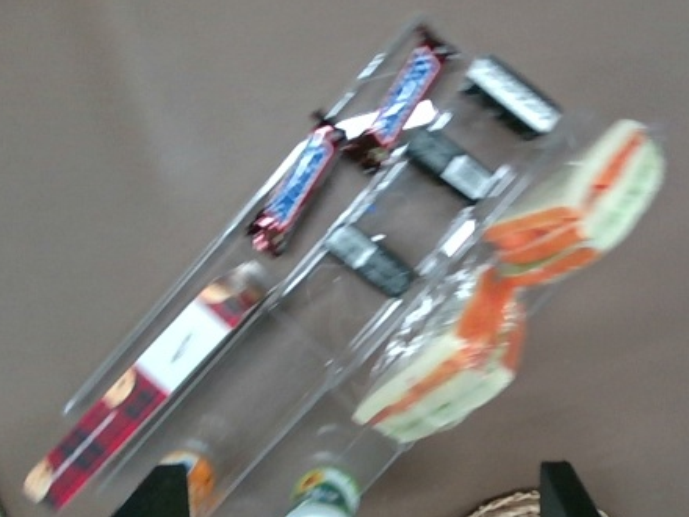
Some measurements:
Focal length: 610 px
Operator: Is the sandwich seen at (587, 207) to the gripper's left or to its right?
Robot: right
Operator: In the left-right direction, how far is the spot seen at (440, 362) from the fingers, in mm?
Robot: 29 millimeters right
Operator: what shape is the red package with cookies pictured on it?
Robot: long, narrow rectangle
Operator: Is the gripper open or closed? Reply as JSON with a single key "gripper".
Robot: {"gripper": "open"}
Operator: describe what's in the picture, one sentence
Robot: A blurry view of a clear plastic organizer on a brownish surface, holding candy bars, small dark packets, a long red cookie package, wrapped sandwiches and a couple of bottle-like items, with black gripper fingers at the bottom edge.
